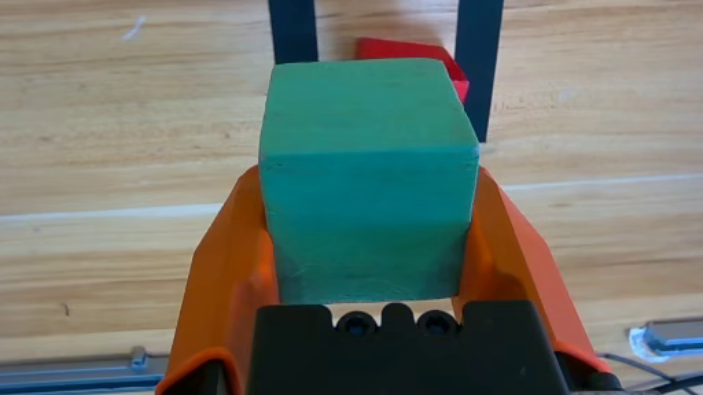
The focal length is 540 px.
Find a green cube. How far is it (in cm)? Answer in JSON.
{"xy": [368, 173], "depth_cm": 10.3}
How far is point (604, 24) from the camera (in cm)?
24.1
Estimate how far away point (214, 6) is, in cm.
23.0
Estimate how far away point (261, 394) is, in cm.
6.8
